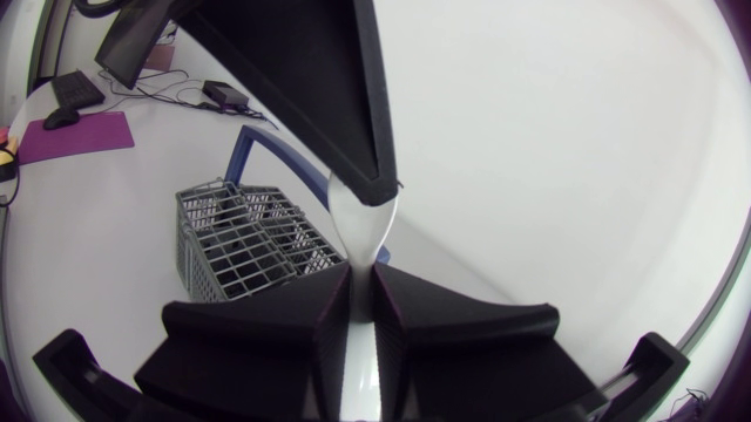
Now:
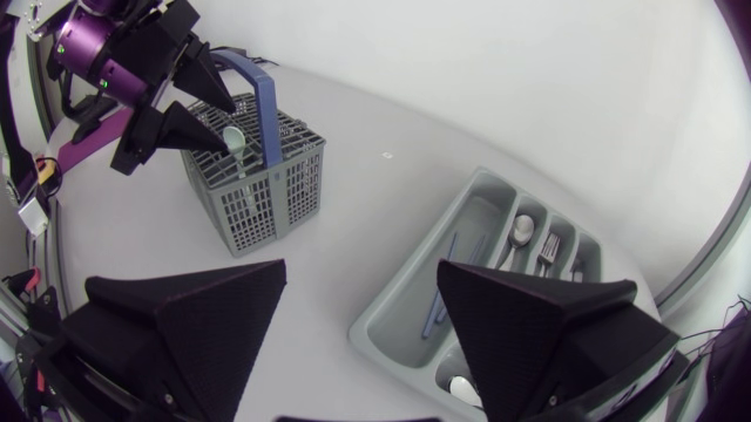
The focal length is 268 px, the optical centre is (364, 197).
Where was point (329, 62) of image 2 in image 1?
hidden
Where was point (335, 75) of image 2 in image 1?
hidden
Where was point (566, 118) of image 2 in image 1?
[555, 261]
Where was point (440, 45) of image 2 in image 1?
[459, 170]
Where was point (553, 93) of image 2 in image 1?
[550, 237]
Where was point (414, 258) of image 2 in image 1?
hidden
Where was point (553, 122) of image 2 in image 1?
[542, 263]
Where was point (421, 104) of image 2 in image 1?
[421, 223]
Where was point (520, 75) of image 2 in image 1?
[525, 217]
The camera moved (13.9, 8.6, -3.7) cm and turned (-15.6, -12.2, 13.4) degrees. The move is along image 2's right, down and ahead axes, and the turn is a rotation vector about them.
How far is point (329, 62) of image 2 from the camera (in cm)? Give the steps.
Same point in image 1: hidden, so can't triangulate
Depth ≈ 81.5 cm
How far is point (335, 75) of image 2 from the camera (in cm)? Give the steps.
Same point in image 1: hidden, so can't triangulate
Depth ≈ 83.0 cm
